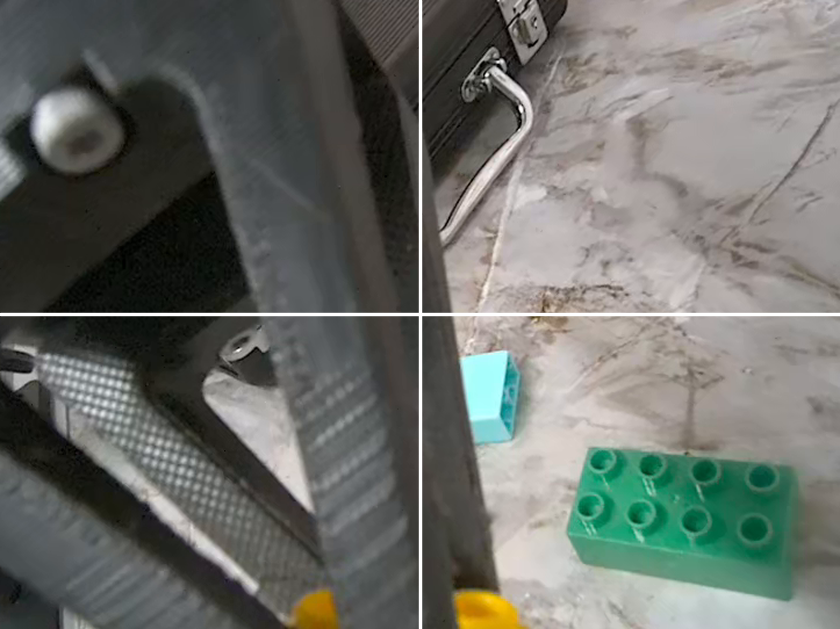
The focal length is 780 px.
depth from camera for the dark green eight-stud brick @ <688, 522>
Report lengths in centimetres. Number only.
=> 23.6
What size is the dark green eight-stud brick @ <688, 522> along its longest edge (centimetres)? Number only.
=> 6.4
